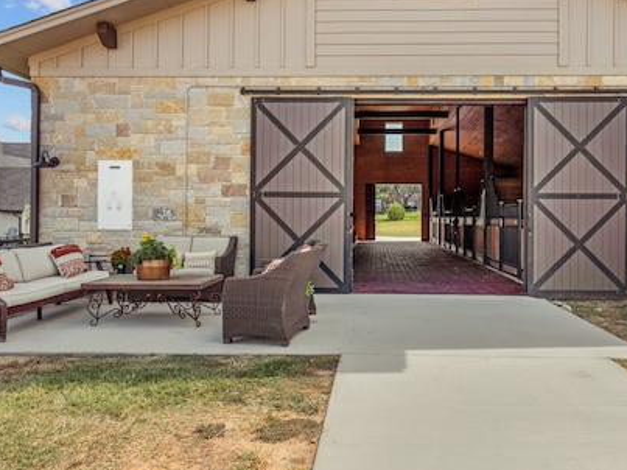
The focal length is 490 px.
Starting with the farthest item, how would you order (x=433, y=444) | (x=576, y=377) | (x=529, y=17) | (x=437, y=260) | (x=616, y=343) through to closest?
(x=437, y=260), (x=529, y=17), (x=616, y=343), (x=576, y=377), (x=433, y=444)

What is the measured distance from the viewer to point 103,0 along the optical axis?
631 centimetres

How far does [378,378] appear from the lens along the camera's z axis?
328 cm

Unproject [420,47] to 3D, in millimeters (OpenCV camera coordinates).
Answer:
(1463, -2532, 6405)

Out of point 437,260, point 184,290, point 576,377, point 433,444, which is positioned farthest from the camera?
point 437,260

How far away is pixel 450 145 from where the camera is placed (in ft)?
47.8

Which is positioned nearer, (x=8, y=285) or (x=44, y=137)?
(x=8, y=285)

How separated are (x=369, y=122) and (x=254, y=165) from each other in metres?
9.62

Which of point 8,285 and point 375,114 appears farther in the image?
point 375,114

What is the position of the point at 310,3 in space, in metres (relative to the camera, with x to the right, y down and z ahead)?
(-0.02, -3.11, 6.54)

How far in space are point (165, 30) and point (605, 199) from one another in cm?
635

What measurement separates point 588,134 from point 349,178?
3280mm

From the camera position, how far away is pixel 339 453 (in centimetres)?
227

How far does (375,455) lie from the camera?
88.3 inches

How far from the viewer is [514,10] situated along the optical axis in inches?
244

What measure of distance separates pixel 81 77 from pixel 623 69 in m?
7.28

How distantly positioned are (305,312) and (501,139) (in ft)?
28.1

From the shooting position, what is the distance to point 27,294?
4874 mm

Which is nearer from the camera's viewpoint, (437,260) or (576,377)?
(576,377)

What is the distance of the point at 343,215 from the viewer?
263 inches

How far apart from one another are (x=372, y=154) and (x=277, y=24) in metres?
12.2

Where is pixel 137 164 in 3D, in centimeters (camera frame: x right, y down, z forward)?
(-236, -97, 694)

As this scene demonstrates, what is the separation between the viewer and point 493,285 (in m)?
7.18
